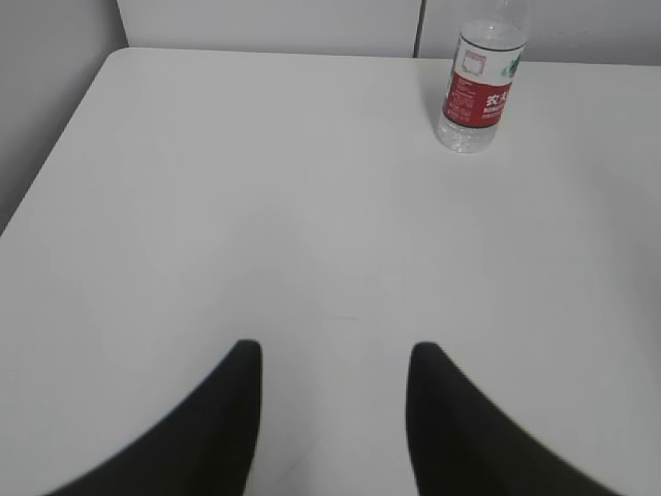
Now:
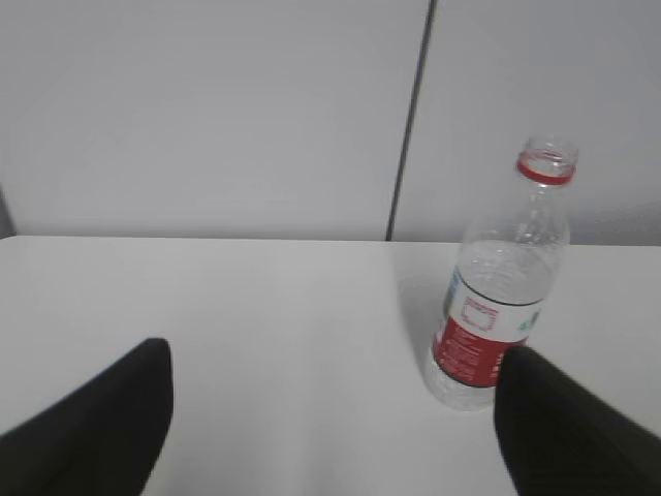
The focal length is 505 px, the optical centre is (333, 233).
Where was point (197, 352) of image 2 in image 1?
[373, 118]
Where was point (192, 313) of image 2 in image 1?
[368, 97]
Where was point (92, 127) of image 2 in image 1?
out of view
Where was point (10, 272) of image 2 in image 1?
[244, 60]
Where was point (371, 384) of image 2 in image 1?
[496, 150]
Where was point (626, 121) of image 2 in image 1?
out of view
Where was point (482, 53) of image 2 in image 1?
out of view
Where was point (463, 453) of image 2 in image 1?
[558, 191]
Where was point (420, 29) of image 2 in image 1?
out of view
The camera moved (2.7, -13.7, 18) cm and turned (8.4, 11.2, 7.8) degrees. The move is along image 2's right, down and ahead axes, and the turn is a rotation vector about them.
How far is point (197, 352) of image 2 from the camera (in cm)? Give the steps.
Match in image 1: (373, 118)
Lens distortion: small
With the camera's turn undone = (373, 118) rotated by (-8.4, -11.2, -7.8) degrees = (263, 196)
Disparity in y = 196 − 352 = -156 px
Pixels from centre = 196 − 233 = -37 px
Depth = (focal length × move down − pixels from centre × move ahead) ÷ disparity = (505 × (-13.7) − (-37) × 18) ÷ (-156) = (-6918.5 − (-666)) ÷ (-156) = -6252.5 ÷ (-156) = 40.1 cm
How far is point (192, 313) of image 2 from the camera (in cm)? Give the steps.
Match in image 1: (368, 97)
Lens distortion: small
With the camera's turn undone = (368, 97) rotated by (-8.4, -11.2, -7.8) degrees = (256, 176)
Disparity in y = 176 − 313 = -137 px
Pixels from centre = 176 − 233 = -57 px
Depth = (focal length × move down − pixels from centre × move ahead) ÷ disparity = (505 × (-13.7) − (-57) × 18) ÷ (-137) = (-6918.5 − (-1026)) ÷ (-137) = -5892.5 ÷ (-137) = 43.0 cm
